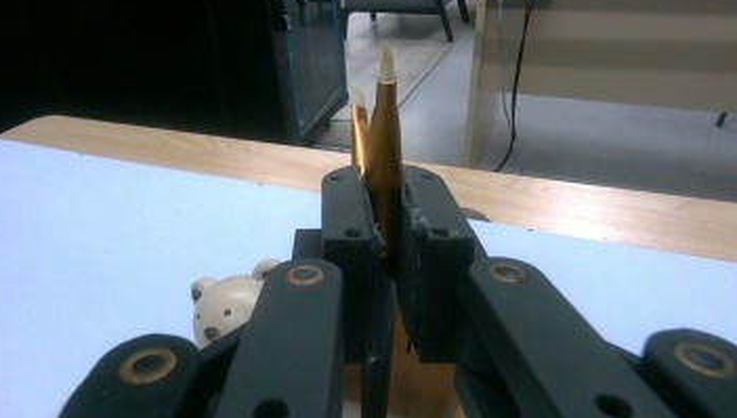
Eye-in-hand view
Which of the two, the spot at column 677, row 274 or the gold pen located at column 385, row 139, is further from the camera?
I think the spot at column 677, row 274.
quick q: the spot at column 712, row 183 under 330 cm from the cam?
yes
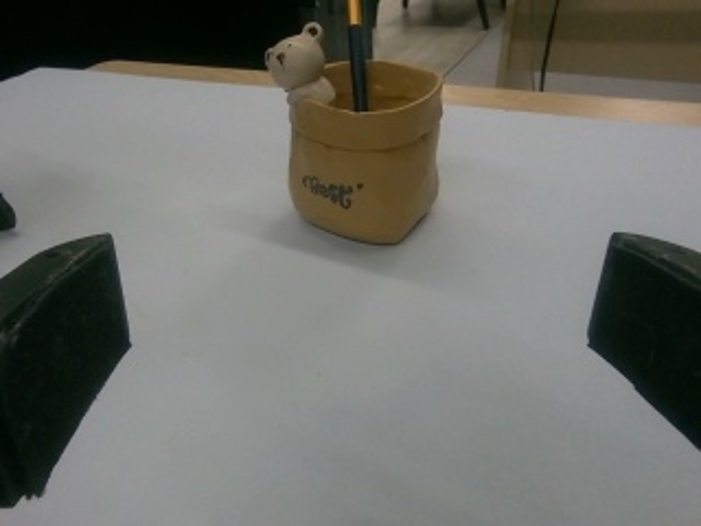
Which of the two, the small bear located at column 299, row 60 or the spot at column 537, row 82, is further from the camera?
I think the spot at column 537, row 82.
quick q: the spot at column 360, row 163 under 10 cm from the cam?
no
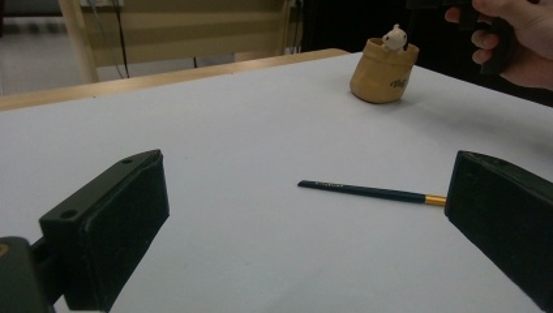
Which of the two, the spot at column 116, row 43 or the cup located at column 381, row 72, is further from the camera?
I think the spot at column 116, row 43.
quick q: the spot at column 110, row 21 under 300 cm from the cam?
yes
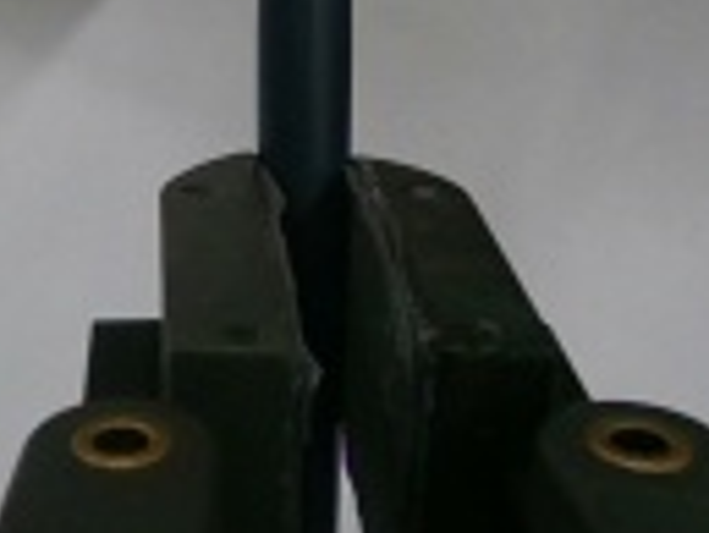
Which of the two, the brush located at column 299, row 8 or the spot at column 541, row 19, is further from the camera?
I think the spot at column 541, row 19.
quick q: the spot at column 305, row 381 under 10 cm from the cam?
yes
